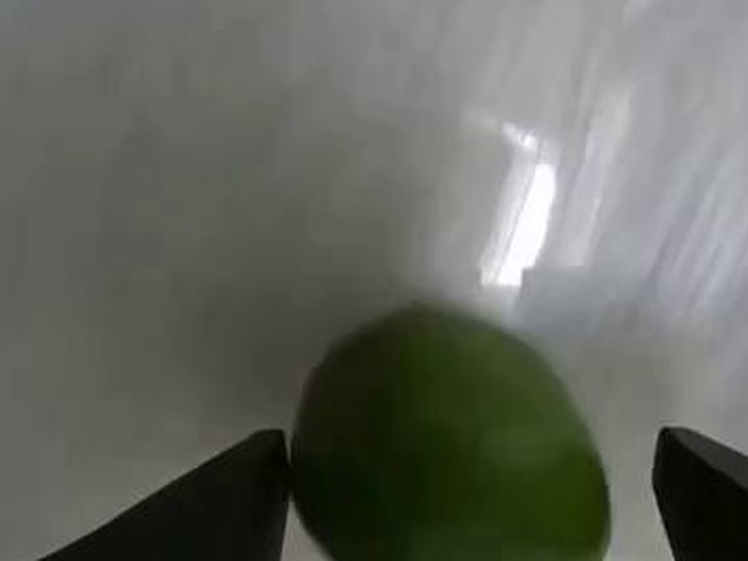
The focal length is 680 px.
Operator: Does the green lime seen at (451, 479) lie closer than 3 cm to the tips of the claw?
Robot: yes
